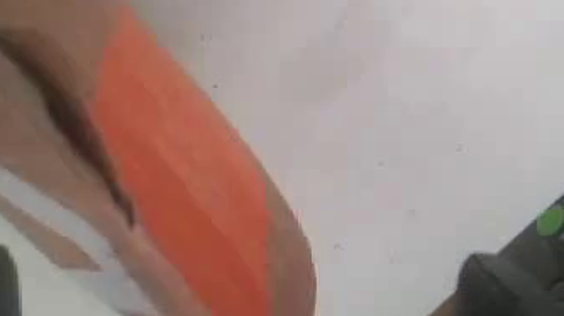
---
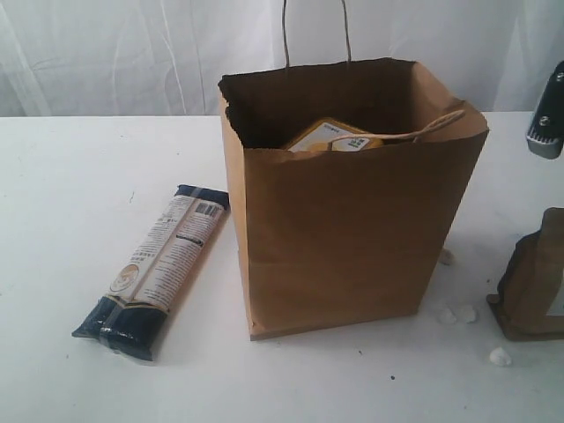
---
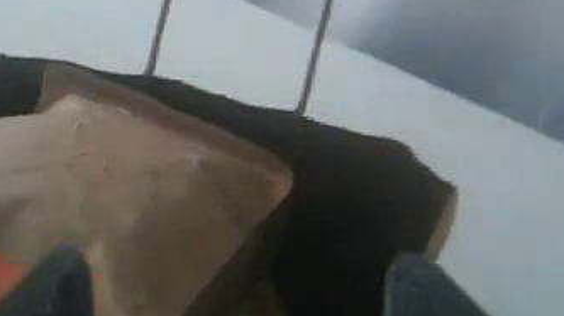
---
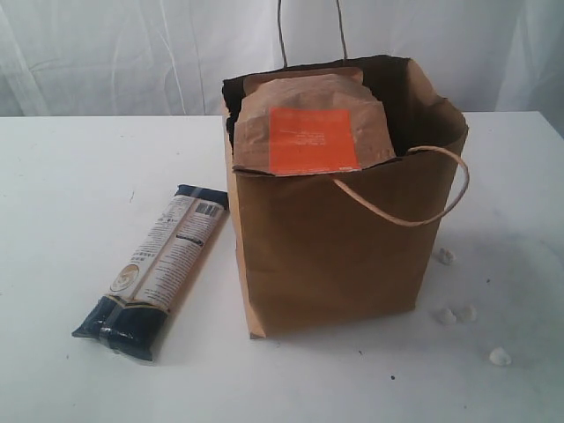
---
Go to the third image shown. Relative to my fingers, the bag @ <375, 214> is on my right.
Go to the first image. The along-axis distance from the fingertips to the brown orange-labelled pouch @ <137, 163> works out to 1.2 inches.
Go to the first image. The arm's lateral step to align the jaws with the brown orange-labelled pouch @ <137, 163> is 0.6 inches left.
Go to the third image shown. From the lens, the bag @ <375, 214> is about 13.9 inches away.
